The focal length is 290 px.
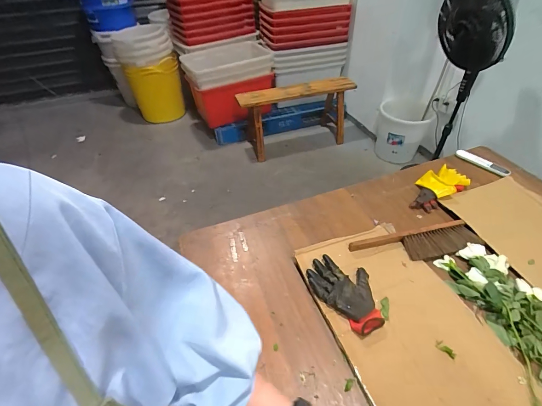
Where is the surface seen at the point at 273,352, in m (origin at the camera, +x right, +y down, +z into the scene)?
(0.006, 0.320, 0.624)

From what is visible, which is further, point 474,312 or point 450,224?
point 450,224

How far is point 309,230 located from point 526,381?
0.564 metres

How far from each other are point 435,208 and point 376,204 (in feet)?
0.642

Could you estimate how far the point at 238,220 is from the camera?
3.019 ft

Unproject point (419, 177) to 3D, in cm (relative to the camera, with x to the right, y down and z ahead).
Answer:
(56.0, -9.6, 109.9)

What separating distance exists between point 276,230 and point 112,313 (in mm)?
672

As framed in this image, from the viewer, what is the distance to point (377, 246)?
2.675 feet

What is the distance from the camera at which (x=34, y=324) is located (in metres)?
0.182

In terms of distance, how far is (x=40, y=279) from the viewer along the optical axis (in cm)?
18.6

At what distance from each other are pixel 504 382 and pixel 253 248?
2.008ft

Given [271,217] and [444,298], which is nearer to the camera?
[444,298]

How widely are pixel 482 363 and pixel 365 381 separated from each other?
250mm

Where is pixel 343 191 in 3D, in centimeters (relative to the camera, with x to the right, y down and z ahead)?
(24.7, -4.0, 98.9)

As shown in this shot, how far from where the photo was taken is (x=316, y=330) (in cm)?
65.5

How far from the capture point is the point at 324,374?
591mm

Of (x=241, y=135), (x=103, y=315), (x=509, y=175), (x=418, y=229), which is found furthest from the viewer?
(x=241, y=135)

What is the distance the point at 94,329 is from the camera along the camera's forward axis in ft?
0.686

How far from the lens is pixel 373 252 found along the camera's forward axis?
2.636 ft

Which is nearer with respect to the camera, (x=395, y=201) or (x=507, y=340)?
(x=507, y=340)

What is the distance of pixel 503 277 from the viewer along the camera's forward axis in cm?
75.0

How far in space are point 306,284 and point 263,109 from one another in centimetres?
219.1

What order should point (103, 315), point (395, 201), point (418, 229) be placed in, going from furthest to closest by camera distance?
point (395, 201) > point (418, 229) > point (103, 315)
